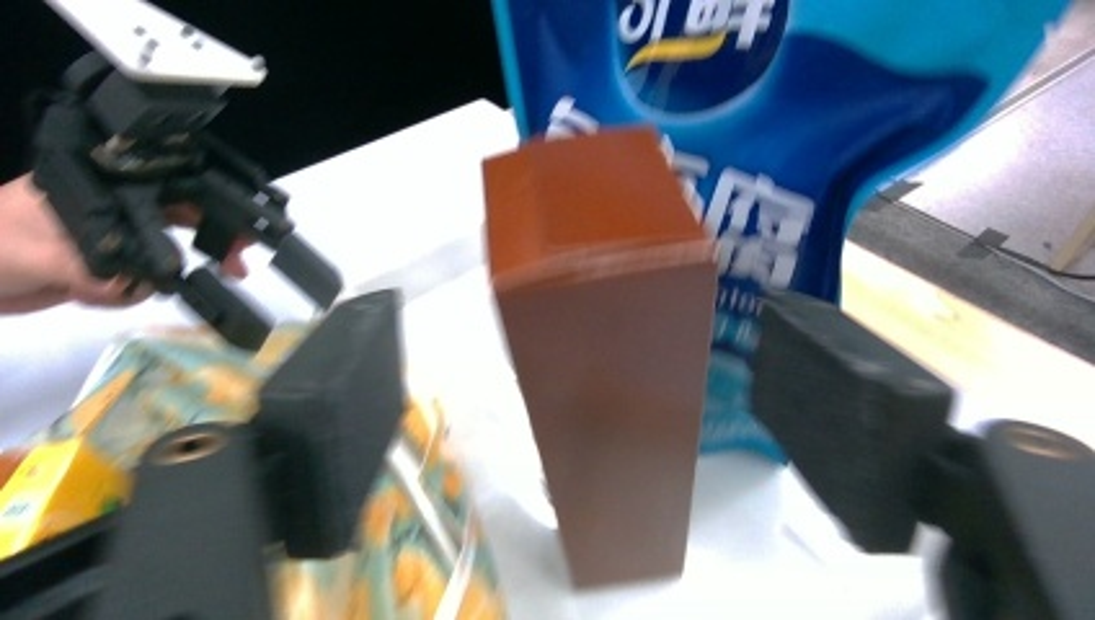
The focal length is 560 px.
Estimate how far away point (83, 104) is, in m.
0.24
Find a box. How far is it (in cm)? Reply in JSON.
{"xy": [600, 259], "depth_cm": 11.8}
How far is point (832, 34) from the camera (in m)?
0.15
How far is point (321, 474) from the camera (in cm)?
7.0
